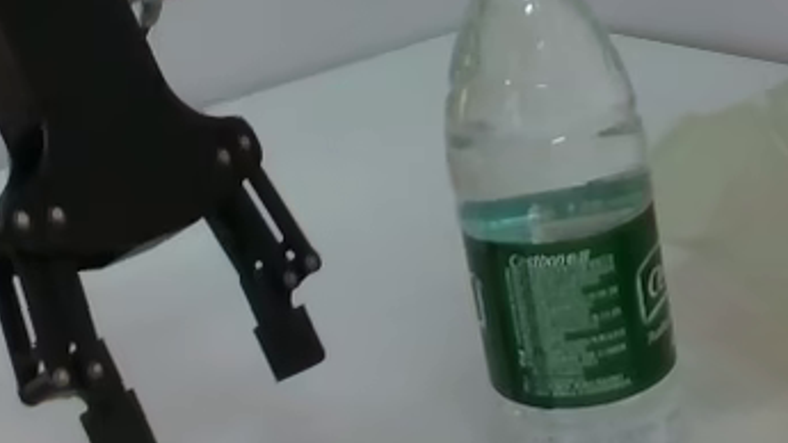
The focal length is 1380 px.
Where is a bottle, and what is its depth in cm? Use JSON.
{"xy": [547, 135], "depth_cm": 39.5}
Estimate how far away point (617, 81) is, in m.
0.405
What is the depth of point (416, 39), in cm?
104.3
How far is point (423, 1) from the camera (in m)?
1.041
